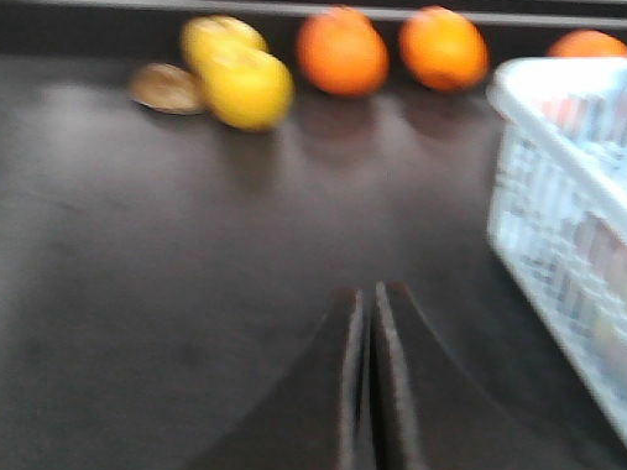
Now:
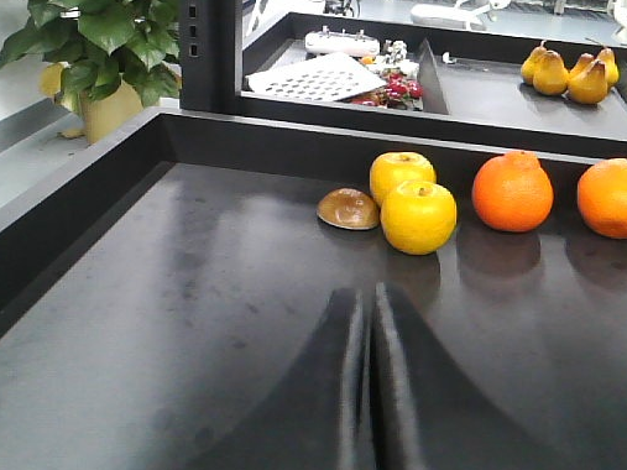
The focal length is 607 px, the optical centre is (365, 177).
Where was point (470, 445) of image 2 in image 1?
on the gripper
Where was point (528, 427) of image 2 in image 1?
[375, 278]
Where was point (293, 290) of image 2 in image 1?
[118, 183]
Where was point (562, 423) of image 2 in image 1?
[405, 269]
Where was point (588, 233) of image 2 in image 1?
[419, 88]
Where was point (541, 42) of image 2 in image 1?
out of view
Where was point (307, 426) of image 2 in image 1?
on the gripper
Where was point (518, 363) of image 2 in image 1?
[362, 221]
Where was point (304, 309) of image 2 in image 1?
[134, 202]
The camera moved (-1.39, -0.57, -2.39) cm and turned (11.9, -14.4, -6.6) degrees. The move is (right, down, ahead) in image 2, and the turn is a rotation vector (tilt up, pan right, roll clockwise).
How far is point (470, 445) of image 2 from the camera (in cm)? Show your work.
Same point in image 1: it moves with the camera, so can't triangulate
Depth ~ 6.7 cm
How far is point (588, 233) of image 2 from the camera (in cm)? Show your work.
Same point in image 1: (419, 88)
Lens distortion: small
Without the rotation = (419, 88) rotated by (-11.9, 14.4, 6.6) degrees = (582, 230)
Shift in x = 582 - 588 = -6 px, too small to triangulate
Depth ~ 77.1 cm
